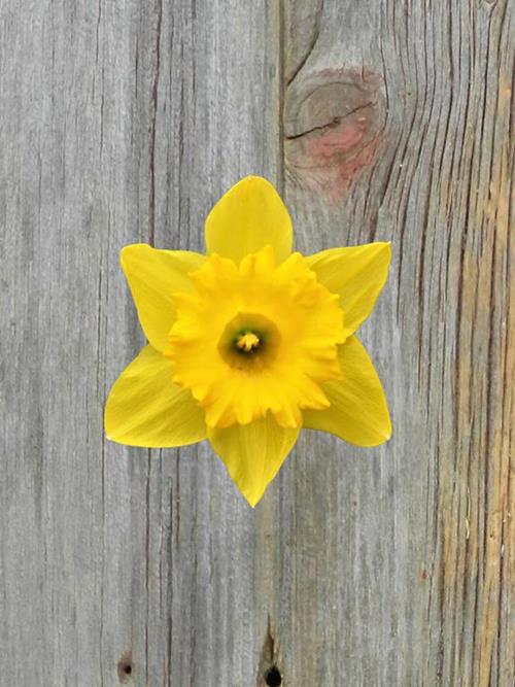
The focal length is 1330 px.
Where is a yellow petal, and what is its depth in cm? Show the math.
Position in the image: (353, 401)
Opposite edges: (353, 336), (353, 443)
Apparent span = 443 - 336 = 107 px
Real span: about 3.1 cm
Distance = focal length * real span / apparent span = 1330 * 3.1 / 107 = 38.5 cm
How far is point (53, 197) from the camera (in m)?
0.434
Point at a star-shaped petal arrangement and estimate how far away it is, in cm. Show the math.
Position in the image: (250, 343)
Opposite edges: (164, 445), (368, 244)
Apparent span = sqrt((368 - 164)^2 + (445 - 244)^2) = 286 px
Real span: about 8.2 cm
Distance = focal length * real span / apparent span = 1330 * 8.2 / 286 = 38.1 cm
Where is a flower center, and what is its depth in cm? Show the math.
Position in the image: (255, 339)
Opposite edges: (214, 425), (297, 254)
Apparent span = sqrt((297 - 214)^2 + (425 - 254)^2) = 190 px
Real span: about 5.3 cm
Distance = focal length * real span / apparent span = 1330 * 5.3 / 190 = 37.1 cm
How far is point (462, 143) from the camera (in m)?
0.421
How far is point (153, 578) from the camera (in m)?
0.433
